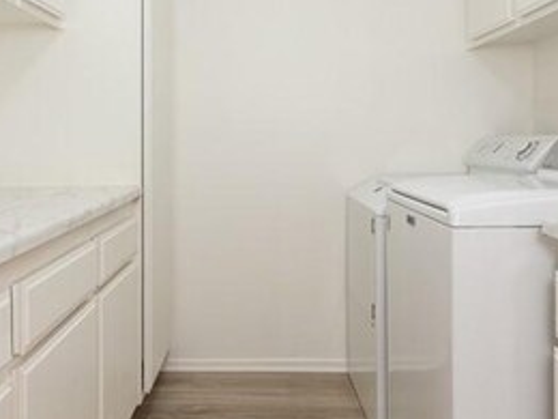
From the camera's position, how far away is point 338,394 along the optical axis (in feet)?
8.17

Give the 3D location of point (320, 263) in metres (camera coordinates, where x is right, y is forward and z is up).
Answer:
(0.18, 2.65, -0.23)

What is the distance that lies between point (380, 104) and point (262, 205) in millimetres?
706

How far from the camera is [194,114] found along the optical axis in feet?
8.37

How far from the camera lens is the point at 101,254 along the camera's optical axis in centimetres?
159

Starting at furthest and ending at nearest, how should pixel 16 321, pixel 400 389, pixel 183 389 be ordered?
pixel 183 389
pixel 400 389
pixel 16 321

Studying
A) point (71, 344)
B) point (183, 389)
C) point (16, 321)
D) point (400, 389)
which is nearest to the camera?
point (16, 321)

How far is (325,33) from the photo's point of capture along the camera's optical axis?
8.35 feet

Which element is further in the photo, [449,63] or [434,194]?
[449,63]

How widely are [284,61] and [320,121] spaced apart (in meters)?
0.32

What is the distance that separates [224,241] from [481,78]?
1383mm

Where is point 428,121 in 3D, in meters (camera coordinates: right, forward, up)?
(0.67, 2.60, 0.41)

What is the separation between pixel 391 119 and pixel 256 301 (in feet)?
3.38

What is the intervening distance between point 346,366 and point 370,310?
2.19 ft

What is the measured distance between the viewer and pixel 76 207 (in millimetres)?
1402

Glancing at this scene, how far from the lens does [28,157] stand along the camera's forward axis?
1.98 metres

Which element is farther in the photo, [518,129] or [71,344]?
[518,129]

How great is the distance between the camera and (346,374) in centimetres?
268

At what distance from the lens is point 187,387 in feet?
8.22

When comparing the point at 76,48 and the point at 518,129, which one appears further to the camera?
the point at 518,129

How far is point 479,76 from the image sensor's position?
2581mm

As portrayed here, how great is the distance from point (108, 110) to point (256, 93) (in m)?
0.79

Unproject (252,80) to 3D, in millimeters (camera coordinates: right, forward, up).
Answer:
(-125, 2547, 595)
